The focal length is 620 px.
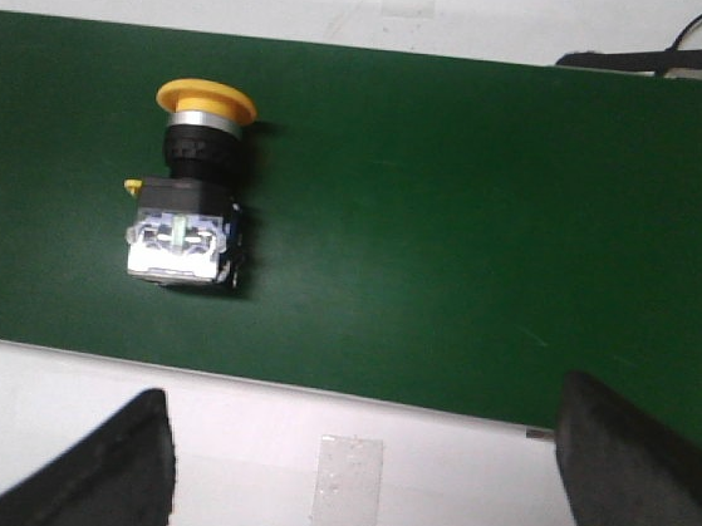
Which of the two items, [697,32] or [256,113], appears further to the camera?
[697,32]

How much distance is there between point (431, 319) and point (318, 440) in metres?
0.10

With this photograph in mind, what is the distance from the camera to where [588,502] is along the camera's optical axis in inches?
4.00

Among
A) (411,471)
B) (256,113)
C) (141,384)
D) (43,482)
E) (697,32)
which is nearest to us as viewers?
(43,482)

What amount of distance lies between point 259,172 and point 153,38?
0.271 feet

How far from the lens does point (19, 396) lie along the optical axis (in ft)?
1.05

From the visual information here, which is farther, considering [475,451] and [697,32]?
[697,32]

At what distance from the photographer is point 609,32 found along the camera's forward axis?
0.35 metres

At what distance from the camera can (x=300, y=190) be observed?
261mm

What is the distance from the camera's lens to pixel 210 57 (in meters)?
0.28

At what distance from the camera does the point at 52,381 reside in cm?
32.2

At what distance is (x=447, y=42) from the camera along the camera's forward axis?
35.5cm

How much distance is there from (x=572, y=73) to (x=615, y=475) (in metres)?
0.21

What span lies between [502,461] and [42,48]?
28.7 cm

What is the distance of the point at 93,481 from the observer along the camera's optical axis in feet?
0.27

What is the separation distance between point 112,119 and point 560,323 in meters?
0.21

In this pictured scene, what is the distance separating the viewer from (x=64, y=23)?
28.7 centimetres

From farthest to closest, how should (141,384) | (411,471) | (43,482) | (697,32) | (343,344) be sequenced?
(697,32)
(141,384)
(411,471)
(343,344)
(43,482)

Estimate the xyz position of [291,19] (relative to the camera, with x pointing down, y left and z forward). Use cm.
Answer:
(-14.3, 3.5, 36.5)

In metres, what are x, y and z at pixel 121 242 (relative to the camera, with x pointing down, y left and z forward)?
(-0.008, 0.096, 0.261)

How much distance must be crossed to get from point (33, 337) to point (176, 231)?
0.257 feet

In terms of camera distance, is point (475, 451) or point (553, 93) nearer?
point (553, 93)

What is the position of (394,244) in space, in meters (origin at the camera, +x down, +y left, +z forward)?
(-0.008, -0.018, 0.252)
